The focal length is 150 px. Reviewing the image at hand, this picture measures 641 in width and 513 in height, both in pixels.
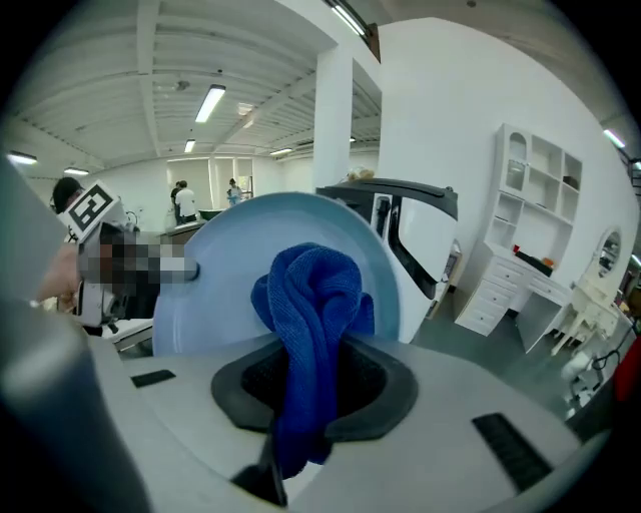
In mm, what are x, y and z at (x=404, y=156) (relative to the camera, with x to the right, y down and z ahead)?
(1007, -1128, 1439)

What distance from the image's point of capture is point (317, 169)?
1194 millimetres

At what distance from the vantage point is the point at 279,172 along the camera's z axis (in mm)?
5136

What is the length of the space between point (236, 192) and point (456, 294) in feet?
17.03

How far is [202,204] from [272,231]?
5511 millimetres

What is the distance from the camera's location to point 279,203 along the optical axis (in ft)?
0.56

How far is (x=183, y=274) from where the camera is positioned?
14.9cm

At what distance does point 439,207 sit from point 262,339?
67.0 centimetres

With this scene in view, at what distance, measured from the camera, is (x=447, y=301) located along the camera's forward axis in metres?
1.46

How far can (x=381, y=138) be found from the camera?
60.53 inches

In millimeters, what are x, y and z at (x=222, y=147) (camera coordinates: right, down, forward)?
(-2816, -3148, 3502)

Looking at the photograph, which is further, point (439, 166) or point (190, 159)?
point (190, 159)

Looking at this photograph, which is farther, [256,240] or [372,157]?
[372,157]

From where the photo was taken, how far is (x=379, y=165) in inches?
66.22

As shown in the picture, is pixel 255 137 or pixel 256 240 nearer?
pixel 256 240

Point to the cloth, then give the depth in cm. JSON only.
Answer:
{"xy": [312, 300], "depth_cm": 9.3}

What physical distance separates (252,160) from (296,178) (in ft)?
5.34

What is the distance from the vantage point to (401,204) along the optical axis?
1.741 feet
